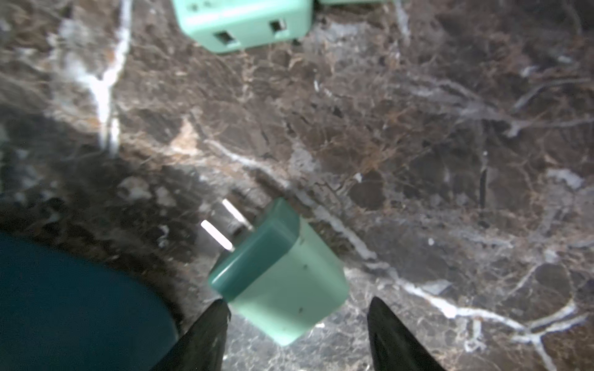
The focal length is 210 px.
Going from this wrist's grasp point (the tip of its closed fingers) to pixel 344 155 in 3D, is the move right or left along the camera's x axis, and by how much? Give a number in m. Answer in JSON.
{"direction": "right", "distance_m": 0.021}

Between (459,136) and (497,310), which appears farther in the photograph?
(497,310)

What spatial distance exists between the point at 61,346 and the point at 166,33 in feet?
0.374

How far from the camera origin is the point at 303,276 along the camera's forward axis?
0.254ft

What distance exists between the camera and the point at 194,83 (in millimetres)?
87

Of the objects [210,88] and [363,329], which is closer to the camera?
[210,88]

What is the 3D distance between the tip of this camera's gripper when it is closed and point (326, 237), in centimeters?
3.3

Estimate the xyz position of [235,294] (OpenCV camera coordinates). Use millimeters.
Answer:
(-23, 38, 81)

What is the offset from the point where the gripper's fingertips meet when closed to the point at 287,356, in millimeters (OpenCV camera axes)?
(-4, 42, 28)

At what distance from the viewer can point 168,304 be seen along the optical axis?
0.390ft

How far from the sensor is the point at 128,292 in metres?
0.102

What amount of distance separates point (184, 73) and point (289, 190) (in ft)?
0.209

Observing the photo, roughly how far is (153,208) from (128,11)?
78 mm

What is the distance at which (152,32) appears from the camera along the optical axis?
0.083 metres

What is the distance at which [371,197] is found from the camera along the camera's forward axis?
0.095 metres

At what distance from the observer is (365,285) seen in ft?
0.354

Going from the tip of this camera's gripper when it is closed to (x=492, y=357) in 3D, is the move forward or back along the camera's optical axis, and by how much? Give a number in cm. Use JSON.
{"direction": "forward", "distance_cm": 2.0}

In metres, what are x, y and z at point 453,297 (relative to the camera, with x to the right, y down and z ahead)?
(0.082, 0.052, 0.107)

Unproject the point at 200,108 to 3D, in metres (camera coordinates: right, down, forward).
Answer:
(-0.040, -0.032, 0.090)

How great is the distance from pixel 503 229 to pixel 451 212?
1.00 inches

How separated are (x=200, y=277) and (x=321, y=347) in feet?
0.258

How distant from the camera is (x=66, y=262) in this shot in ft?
0.333

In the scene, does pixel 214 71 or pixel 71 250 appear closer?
pixel 214 71

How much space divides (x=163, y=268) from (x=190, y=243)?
22 millimetres

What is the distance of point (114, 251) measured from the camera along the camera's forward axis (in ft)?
0.366
